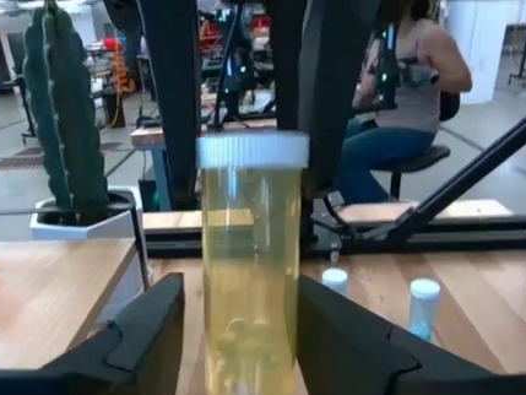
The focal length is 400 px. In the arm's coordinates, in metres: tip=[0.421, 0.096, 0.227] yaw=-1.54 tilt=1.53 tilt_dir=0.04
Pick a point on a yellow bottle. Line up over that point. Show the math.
Yellow bottle: pixel (250, 245)
Spot straight below the gripper: (244, 293)
Gap right in the image ~ 0.003 m
Gap up in the image ~ -0.011 m (as if seen from straight overhead; perspective puts the point's pixel above the landing spot)
Image right, in the arm's axes = (cos(yaw), sin(yaw)) = (cos(-1.54), sin(-1.54)) = (0.031, -1.000)
Image up, in the arm's axes = (-sin(yaw), cos(yaw)) = (1.000, 0.031)
Move = gap right * image right + gap up * image up = 0.003 * (0.031, -1.000) + (-0.011) * (1.000, 0.031) = (-0.011, -0.003) m
Target = tip + move = (0.421, 0.096) + (-0.011, -0.003) = (0.410, 0.093) m
Length of the move = sqrt((-0.011)**2 + (-0.003)**2) = 0.011 m
Lined up before the move (within 0.02 m)? 0.011 < 0.02, so yes
